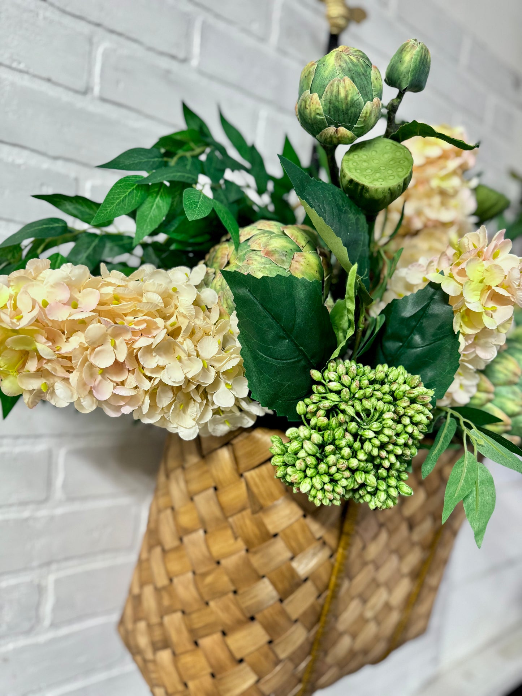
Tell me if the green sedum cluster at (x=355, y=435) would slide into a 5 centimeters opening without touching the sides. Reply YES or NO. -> NO
